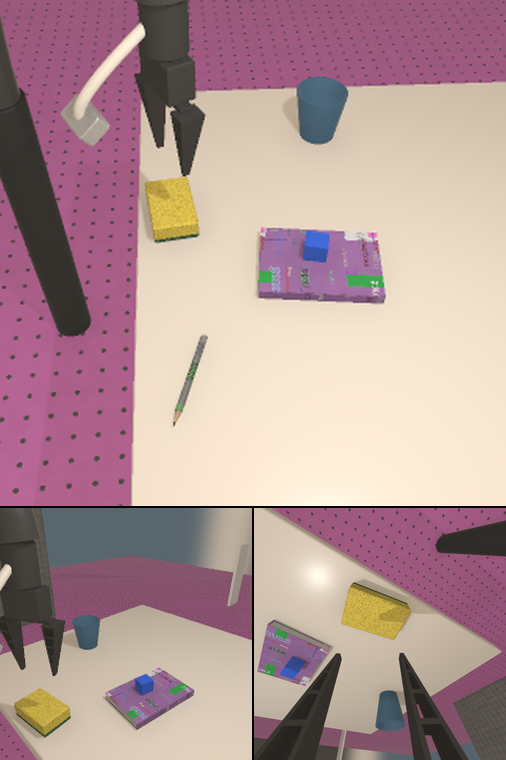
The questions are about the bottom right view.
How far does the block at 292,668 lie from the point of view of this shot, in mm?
about 250 mm

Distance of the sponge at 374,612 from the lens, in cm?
about 18.7 cm

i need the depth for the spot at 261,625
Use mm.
about 237 mm

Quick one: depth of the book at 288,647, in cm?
about 25.0 cm

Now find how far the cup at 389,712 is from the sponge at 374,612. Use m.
about 0.288 m

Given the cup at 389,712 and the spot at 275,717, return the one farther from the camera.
the spot at 275,717

